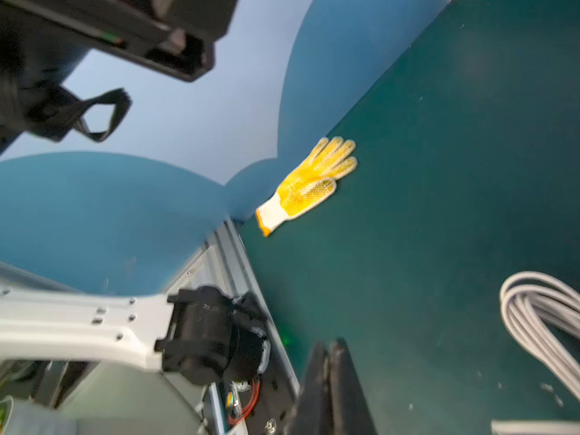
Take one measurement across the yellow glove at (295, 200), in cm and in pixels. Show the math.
Real size ≈ 23.9 cm
Edge pixels: (264, 234), (351, 140)
Apparent size = √((351 - 264)² + (234 - 140)²) = 128 px
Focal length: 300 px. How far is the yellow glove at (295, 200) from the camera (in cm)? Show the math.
Depth = focal length · real size / apparent size = 300 · 23.9 / 128 = 56.0 cm
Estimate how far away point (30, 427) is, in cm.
50.2
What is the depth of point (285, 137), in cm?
65.6
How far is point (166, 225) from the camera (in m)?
0.628
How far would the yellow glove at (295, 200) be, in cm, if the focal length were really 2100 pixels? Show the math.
Depth = focal length · real size / apparent size = 2100 · 23.9 / 128 = 392.1 cm
